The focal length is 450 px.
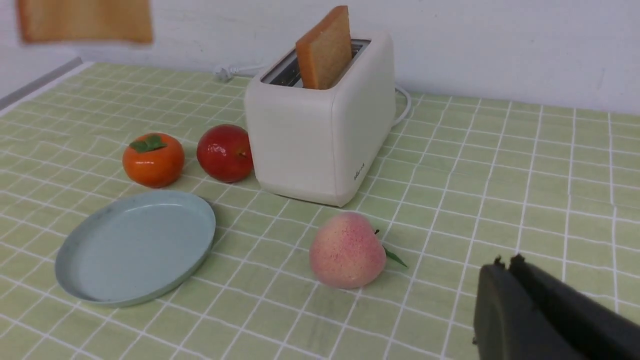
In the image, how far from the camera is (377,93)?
586 mm

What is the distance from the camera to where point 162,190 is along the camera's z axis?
2.034 feet

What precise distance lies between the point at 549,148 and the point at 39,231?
0.71 metres

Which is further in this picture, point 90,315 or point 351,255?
point 90,315

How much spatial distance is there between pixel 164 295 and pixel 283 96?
0.26 m

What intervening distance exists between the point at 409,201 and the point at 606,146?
0.973 ft

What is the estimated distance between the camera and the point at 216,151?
610mm

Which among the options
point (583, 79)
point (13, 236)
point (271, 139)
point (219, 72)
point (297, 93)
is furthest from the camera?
point (219, 72)

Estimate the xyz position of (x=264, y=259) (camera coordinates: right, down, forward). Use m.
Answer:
(-0.077, 0.084, 0.530)

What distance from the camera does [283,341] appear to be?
1.457ft

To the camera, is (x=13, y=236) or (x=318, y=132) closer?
(x=318, y=132)

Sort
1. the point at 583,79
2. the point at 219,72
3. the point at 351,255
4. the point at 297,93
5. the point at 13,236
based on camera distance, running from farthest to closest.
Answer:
the point at 219,72, the point at 583,79, the point at 13,236, the point at 297,93, the point at 351,255

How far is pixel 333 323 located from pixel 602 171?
0.41 m

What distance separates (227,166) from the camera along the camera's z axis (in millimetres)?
615

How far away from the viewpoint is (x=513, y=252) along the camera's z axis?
0.50m

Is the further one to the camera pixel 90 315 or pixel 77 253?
pixel 77 253

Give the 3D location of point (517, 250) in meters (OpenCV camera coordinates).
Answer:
(0.208, 0.069, 0.506)

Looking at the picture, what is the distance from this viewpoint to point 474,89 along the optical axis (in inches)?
30.30

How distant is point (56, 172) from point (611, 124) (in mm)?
852

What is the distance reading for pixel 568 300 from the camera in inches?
3.58

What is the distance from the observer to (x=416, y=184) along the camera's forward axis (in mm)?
611

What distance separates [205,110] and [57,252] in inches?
14.68

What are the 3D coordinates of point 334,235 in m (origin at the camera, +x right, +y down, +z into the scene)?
(0.005, 0.048, 0.452)
